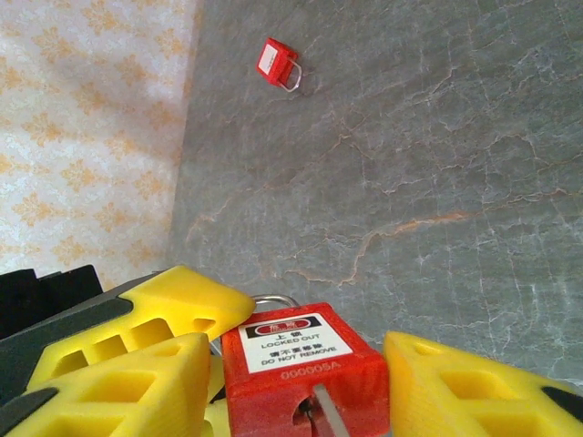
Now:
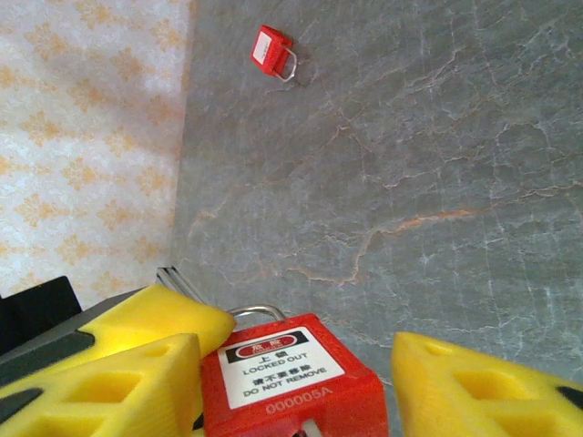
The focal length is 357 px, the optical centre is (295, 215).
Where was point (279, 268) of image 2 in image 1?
[278, 269]
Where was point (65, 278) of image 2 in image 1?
[90, 266]
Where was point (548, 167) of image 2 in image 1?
[535, 175]
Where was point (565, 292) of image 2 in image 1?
[548, 288]
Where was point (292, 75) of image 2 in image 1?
[297, 85]
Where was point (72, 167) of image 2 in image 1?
[72, 168]
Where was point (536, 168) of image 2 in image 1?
[524, 176]
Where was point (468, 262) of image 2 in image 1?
[461, 262]
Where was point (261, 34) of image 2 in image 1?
[268, 46]
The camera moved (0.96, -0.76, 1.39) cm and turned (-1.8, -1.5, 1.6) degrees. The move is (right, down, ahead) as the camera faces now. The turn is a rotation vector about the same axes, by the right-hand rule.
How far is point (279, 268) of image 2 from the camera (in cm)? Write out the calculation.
Match in image 1: (278, 269)
Lens distortion: small
With the camera's turn undone = (278, 269) rotated by (1.8, 1.5, -1.6) degrees = (289, 258)
Shift in x = 289 - 279 = 10 px
Pixels from centre = 289 - 295 = -6 px
Depth = (focal length · move right - pixels from centre · move ahead) / shift = (357 · 0.96 - (-6) · 1.39) / 10 = (342.72 - (-8.34)) / 10 = 351.06 / 10 = 35.1 cm
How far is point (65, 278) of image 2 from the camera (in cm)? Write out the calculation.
Match in image 1: (90, 266)
Lens distortion: small
With the camera's turn undone = (90, 266) rotated by (1.8, 1.5, -1.6) degrees = (104, 259)
Shift in x = 104 - 65 = 39 px
Pixels from centre = 104 - 295 = -191 px
Depth = (focal length · move right - pixels from centre · move ahead) / shift = (357 · 0.96 - (-191) · 1.39) / 39 = (342.72 - (-265.49)) / 39 = 608.21 / 39 = 15.6 cm
